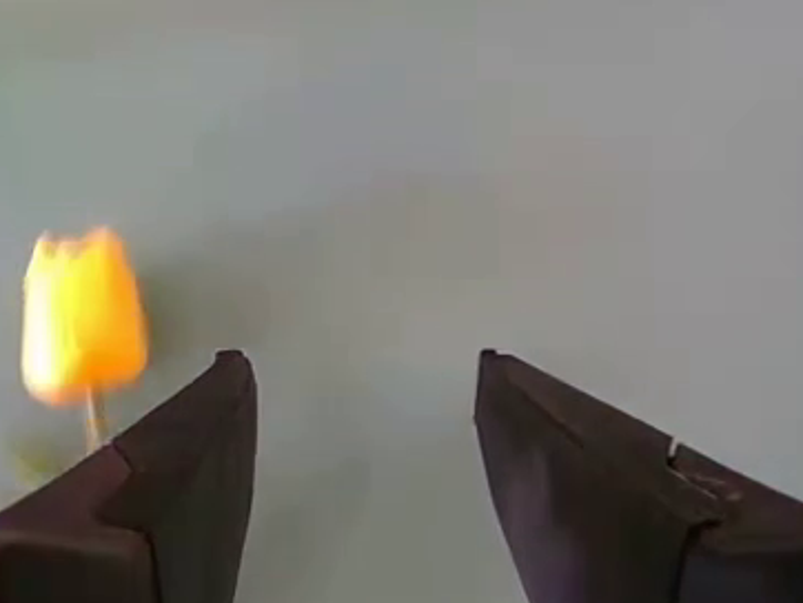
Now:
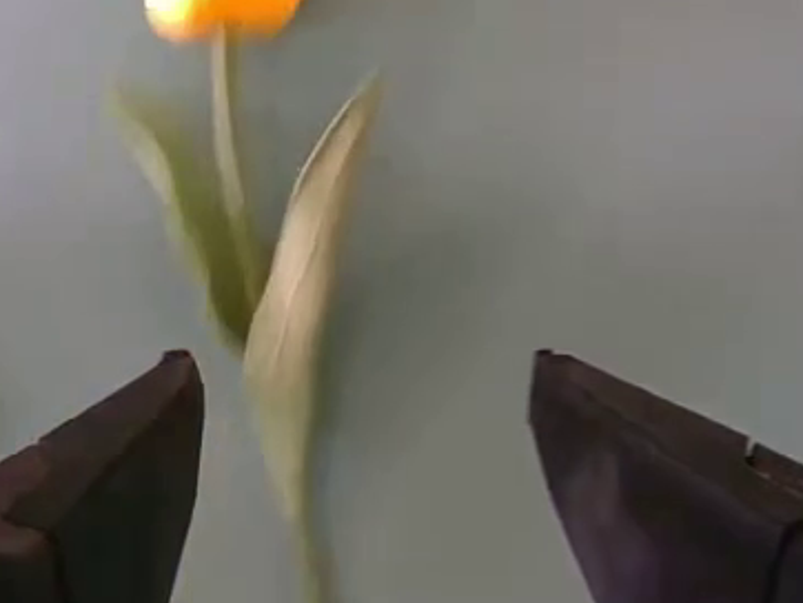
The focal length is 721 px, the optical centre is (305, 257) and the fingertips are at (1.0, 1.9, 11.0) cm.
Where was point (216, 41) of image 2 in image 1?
[85, 398]
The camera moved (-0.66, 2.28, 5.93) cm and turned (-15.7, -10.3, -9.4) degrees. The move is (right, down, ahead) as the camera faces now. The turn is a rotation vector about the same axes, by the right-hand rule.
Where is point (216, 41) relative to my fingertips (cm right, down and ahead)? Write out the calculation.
In image 1: (85, 398)
Lens distortion: small
With the camera's turn undone = (85, 398) rotated by (15.7, 10.3, 9.4) degrees = (219, 172)
Shift in y = 172 - 41 = 131 px
Pixels from centre = 172 - 257 = -85 px
Depth = (focal length × move down - pixels from centre × move ahead) / shift = (721 × 2.28 - (-85) × 5.93) / 131 = (1643.88 - (-504.05)) / 131 = 2147.93 / 131 = 16.4 cm
Right of the camera = (x - centre x) × depth / focal length = (216 - 305) × 16.4 / 721 = -2.0 cm
Down from the camera = (y - centre y) × depth / focal length = (41 - 257) × 16.4 / 721 = -4.9 cm
Offset = (right, down, depth) - fingertips = (-2.0, -4.9, 16.4) - (1.0, 1.9, 11.0) = (-3.0, -6.8, 5.4) cm
Between the fingers? no
